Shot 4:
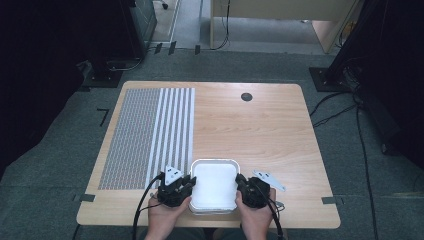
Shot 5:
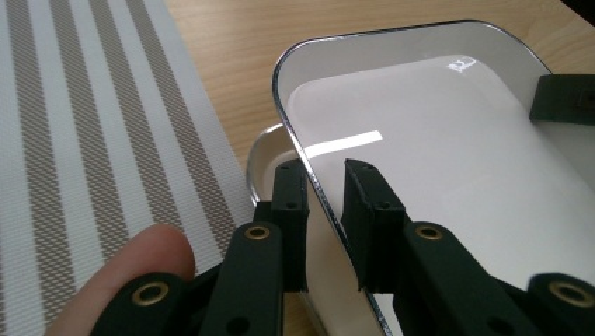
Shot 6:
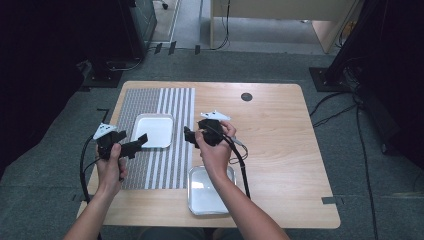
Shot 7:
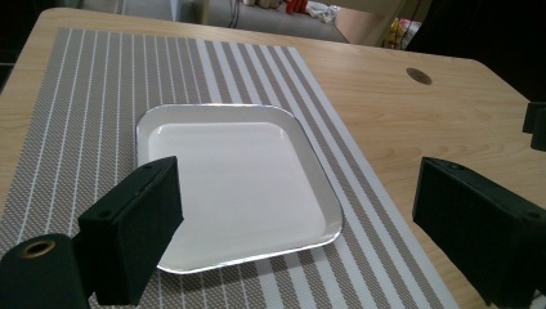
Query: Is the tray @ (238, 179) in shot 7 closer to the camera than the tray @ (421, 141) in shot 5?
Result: No.
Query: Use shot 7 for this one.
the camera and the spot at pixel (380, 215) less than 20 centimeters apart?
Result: No.
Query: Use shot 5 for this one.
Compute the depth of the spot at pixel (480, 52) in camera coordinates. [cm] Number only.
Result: 18.8
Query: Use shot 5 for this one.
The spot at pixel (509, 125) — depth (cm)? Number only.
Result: 17.2
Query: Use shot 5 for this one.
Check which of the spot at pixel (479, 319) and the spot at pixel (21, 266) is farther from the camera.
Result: spot at pixel (21, 266)
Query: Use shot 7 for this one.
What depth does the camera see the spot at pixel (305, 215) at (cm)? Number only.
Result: 23.2
